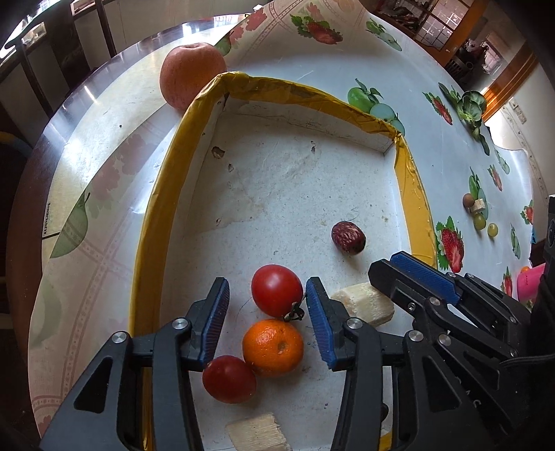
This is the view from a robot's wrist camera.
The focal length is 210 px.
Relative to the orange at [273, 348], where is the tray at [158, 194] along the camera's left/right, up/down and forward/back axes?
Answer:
Left by 5.9 centimeters / up by 8.0 centimeters / back by 0.2 centimeters
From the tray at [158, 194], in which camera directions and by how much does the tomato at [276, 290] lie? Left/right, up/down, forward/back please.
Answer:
Right by 6.1 centimeters / down by 5.1 centimeters / forward by 1.6 centimeters
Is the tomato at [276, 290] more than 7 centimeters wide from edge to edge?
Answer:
No
